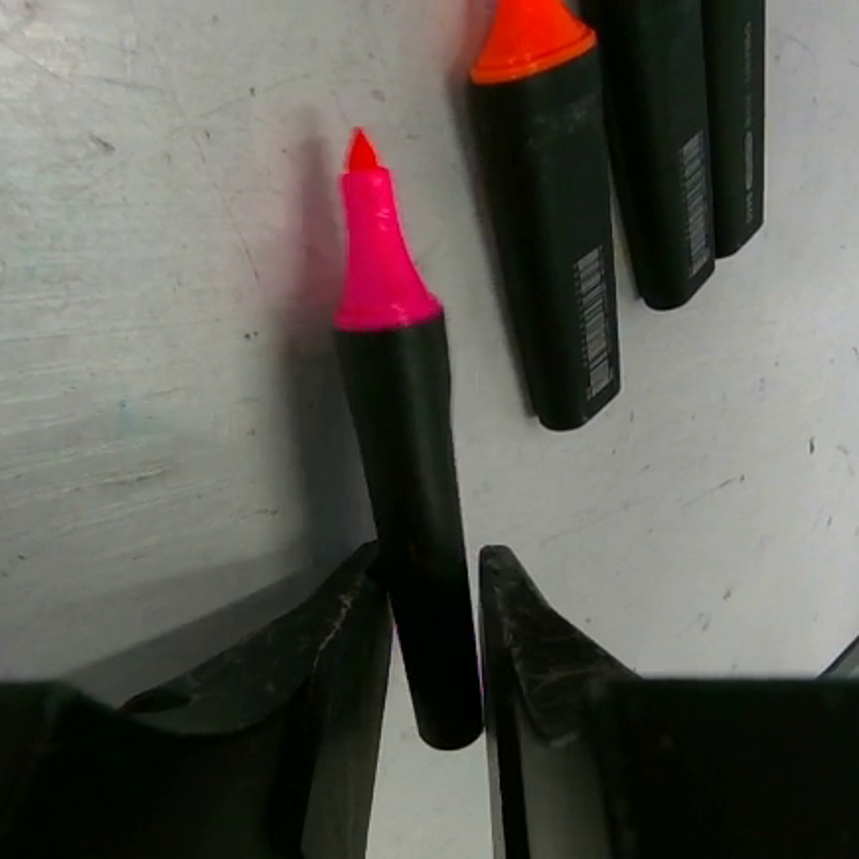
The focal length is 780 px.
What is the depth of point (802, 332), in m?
0.274
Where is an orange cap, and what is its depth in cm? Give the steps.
Location: (536, 36)
Endpoints: (488, 38), (595, 38)
Apparent size = 595 - 488 = 107 px
Physical size ≈ 1.9 cm
Depth = focal length × physical size / apparent size = 780 × 1.9 / 107 = 13.9 cm
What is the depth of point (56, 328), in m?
0.099
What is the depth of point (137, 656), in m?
0.120
